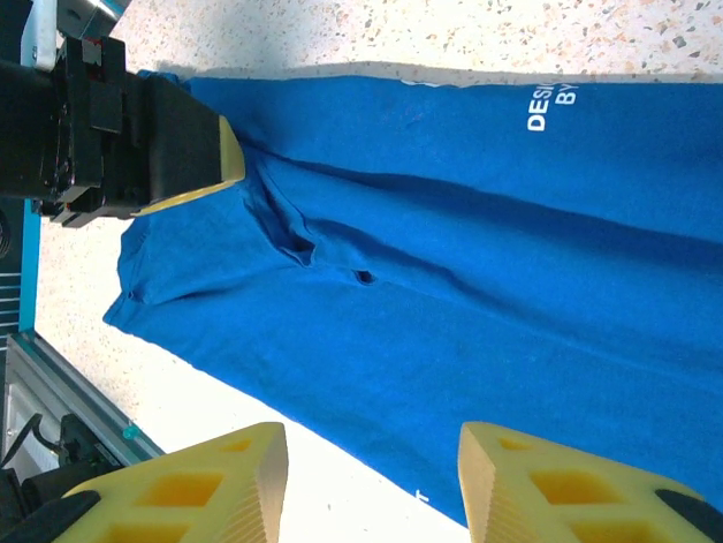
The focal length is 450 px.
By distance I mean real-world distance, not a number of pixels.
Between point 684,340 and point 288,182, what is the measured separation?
0.680ft

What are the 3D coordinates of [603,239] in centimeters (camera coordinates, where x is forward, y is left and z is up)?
(18.2, -9.9, 1.3)

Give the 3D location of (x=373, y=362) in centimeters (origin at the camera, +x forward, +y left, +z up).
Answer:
(25.3, -0.7, -5.1)

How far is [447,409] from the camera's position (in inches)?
8.94

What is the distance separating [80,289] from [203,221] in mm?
257

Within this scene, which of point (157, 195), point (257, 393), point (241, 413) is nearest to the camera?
point (157, 195)

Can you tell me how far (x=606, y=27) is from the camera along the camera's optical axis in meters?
0.184

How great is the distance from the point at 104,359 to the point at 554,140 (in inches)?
18.30

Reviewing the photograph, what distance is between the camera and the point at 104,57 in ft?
0.603

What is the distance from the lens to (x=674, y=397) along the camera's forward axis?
17.1 centimetres

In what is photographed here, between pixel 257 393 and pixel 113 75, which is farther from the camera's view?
pixel 257 393

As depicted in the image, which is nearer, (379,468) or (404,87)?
(404,87)

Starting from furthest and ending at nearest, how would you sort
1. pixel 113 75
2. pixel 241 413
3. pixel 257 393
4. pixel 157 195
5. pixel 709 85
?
1. pixel 241 413
2. pixel 257 393
3. pixel 157 195
4. pixel 113 75
5. pixel 709 85

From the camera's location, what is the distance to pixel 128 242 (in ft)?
1.269

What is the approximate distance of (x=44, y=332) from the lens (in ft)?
1.833

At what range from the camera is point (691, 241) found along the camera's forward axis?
0.543 feet

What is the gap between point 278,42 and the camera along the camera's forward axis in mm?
297

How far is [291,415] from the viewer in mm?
289

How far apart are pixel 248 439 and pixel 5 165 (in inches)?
6.65

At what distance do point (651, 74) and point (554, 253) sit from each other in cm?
7.8

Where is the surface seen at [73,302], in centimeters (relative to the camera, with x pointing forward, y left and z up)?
(50.4, 32.4, -3.5)

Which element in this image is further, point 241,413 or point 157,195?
point 241,413

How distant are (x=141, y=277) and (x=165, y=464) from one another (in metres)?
0.334
